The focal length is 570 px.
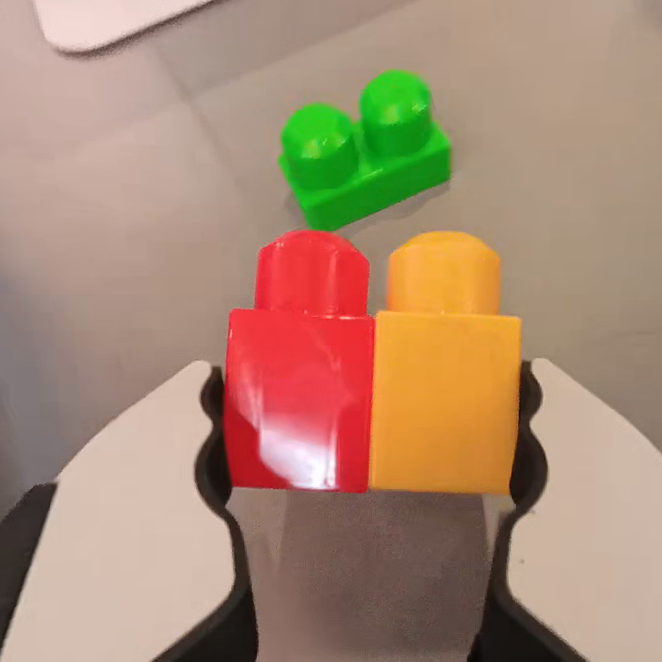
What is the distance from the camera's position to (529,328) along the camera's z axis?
20.2 cm

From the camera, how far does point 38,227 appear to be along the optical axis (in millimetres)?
282

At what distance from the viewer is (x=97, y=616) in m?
0.067

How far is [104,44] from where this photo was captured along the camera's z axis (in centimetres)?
33.9

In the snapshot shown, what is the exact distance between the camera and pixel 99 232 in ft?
0.893

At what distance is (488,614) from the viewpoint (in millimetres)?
70

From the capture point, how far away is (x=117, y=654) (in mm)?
62

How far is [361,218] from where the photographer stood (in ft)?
0.803

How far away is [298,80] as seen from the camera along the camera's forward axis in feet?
0.977
